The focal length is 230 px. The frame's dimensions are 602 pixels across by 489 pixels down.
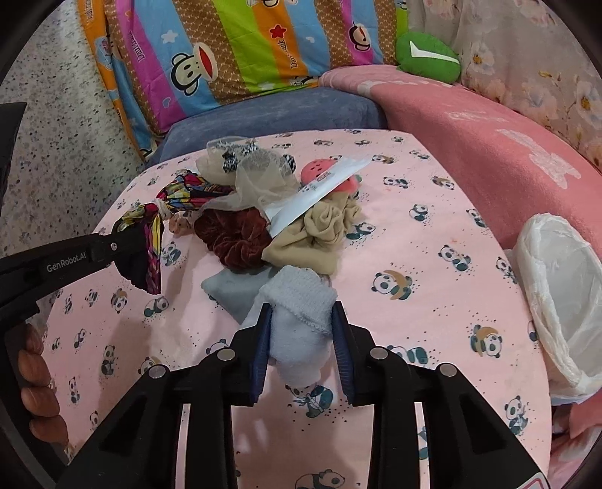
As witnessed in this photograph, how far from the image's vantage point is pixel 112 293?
0.224 meters

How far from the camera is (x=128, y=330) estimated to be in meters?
0.189

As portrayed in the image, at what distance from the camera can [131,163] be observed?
0.635m

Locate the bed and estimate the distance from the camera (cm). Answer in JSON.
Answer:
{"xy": [433, 245], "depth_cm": 21.4}

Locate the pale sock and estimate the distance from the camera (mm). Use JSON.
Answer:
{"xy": [301, 312], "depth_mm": 108}

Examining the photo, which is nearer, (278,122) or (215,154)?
(215,154)

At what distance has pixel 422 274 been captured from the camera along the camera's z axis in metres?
0.194

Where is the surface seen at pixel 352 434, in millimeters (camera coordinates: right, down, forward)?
(34, 122, 120)

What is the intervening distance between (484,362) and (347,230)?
0.613 feet

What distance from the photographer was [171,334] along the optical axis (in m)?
0.185

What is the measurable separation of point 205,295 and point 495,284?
288mm

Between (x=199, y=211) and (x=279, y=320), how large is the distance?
163 mm

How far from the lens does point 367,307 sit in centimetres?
18.2

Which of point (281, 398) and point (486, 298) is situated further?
point (486, 298)

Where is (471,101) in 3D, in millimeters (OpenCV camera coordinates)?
(573, -515, 506)

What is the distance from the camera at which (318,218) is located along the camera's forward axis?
0.190 meters

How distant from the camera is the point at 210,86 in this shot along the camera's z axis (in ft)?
2.298

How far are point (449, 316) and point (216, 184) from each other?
26.3 centimetres

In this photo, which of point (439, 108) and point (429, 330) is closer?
point (429, 330)
